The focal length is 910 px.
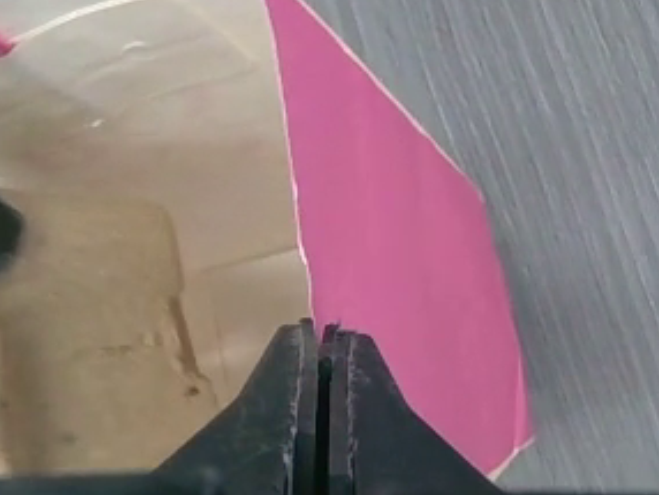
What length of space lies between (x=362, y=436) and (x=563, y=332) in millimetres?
358

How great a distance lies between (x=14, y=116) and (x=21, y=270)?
1.88 inches

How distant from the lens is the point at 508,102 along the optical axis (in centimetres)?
45.6

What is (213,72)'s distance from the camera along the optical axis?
198mm

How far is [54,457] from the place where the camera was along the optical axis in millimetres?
169

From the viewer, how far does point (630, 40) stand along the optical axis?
1.494ft

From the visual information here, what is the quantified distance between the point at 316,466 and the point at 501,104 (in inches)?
15.24

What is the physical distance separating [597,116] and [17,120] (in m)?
0.33

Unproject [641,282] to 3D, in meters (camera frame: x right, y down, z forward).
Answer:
(0.152, 0.017, 0.436)

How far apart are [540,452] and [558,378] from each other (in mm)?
36

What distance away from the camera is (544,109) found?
0.45 meters

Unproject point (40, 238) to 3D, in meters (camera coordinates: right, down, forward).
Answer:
(-0.055, -0.002, 0.172)

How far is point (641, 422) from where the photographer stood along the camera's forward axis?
42.6 centimetres

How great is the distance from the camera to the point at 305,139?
0.15m

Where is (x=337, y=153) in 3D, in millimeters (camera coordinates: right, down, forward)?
(2, -17, 167)

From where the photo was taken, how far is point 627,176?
44.5 centimetres

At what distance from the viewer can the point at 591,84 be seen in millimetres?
454
